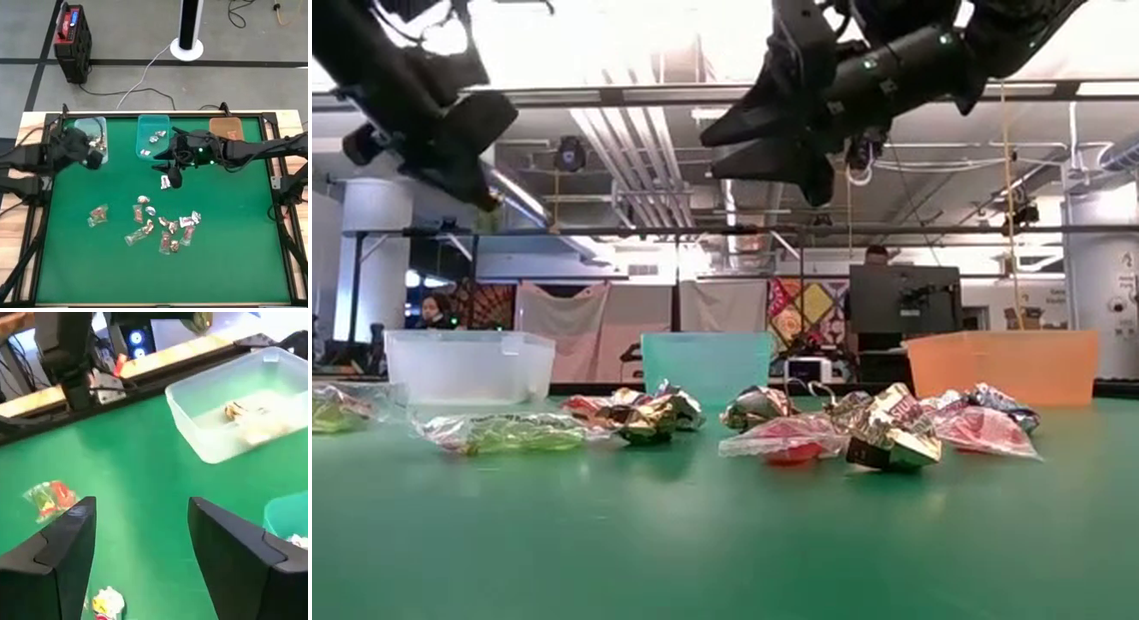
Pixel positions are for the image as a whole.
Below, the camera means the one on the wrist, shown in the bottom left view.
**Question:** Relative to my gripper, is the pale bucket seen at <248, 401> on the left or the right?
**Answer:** right

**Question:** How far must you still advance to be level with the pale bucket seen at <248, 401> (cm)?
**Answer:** approx. 35.1 cm

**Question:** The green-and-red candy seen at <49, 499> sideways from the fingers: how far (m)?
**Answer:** left by 0.114 m

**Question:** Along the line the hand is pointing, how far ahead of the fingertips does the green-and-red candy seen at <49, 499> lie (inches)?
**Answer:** approx. 9.9 in

